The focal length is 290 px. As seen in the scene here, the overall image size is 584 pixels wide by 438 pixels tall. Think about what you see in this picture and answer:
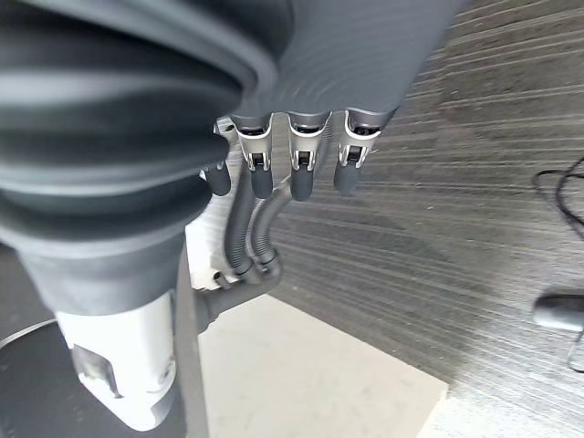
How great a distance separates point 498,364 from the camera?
58.8cm

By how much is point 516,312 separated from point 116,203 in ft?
2.325

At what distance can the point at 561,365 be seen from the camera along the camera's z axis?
0.513m

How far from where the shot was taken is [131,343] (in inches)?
2.91

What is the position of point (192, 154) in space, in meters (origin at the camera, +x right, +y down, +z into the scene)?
(-0.019, -0.017, 0.061)

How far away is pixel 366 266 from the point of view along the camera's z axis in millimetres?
759

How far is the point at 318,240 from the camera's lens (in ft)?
2.805

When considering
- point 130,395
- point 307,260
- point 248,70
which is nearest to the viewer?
point 248,70

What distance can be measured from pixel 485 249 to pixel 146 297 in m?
0.658

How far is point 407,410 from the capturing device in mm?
608

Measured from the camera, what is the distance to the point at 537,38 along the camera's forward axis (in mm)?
442

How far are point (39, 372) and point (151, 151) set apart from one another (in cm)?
24.1

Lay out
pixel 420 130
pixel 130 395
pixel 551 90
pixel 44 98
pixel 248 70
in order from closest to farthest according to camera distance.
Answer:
pixel 44 98, pixel 248 70, pixel 130 395, pixel 551 90, pixel 420 130

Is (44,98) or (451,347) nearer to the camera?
(44,98)

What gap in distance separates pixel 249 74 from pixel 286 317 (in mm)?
928

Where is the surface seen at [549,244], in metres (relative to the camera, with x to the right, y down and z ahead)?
(0.463, 0.018, 0.491)

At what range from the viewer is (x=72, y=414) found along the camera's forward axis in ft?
0.651

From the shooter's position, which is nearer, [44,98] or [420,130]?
[44,98]

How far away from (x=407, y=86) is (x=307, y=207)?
76.1 centimetres

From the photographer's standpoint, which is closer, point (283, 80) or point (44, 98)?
point (44, 98)

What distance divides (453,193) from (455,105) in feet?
0.548

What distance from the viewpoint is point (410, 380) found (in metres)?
0.689

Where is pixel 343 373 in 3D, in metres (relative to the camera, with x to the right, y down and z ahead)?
(0.157, 0.345, 0.707)
